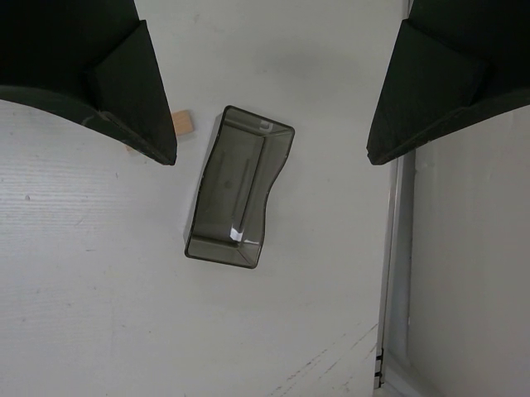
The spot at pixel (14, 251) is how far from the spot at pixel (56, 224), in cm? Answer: 4.7
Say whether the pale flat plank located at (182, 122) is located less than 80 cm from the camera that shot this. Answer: yes
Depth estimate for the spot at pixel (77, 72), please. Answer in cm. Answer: 7.0
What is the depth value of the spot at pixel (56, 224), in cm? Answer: 34.2
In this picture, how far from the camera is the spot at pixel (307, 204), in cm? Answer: 43.6
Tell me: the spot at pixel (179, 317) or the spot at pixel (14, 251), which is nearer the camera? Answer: spot at pixel (14, 251)
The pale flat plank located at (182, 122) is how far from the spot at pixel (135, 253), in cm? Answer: 15.9
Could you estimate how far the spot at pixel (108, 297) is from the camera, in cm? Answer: 36.8
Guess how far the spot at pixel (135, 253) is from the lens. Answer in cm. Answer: 37.2
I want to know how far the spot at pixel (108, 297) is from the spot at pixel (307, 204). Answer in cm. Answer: 26.7
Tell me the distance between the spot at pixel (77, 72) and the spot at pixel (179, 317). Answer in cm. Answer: 37.9
